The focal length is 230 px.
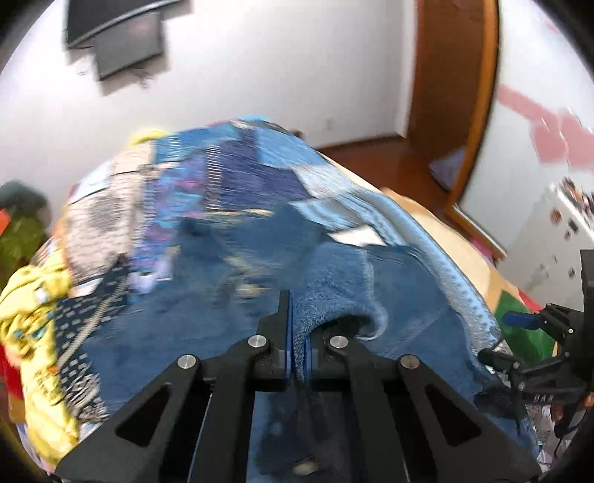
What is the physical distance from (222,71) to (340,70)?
0.856m

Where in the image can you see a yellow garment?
(33, 319)

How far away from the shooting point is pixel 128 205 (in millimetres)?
405

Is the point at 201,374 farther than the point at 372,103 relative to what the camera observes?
No

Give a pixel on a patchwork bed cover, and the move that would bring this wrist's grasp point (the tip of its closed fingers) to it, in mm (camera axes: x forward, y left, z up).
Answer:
(237, 174), offset (319, 123, 171)

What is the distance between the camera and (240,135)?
1.767ft

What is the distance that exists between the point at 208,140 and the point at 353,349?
0.595 metres

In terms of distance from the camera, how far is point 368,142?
1.913 meters

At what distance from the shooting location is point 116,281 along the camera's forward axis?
314 millimetres

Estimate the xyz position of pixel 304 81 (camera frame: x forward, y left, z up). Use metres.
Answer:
(1.278, -0.051, 1.073)

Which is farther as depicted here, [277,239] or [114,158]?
[114,158]

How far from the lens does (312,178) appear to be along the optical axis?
524 mm

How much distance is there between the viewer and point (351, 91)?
147.8cm

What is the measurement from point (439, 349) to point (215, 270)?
0.261m

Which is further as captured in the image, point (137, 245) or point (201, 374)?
point (137, 245)

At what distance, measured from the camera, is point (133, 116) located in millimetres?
890

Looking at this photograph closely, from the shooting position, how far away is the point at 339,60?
49.13 inches

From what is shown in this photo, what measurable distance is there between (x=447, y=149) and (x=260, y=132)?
1693 mm

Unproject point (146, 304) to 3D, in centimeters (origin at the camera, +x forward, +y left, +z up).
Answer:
(22.8, 18.5, -7.9)
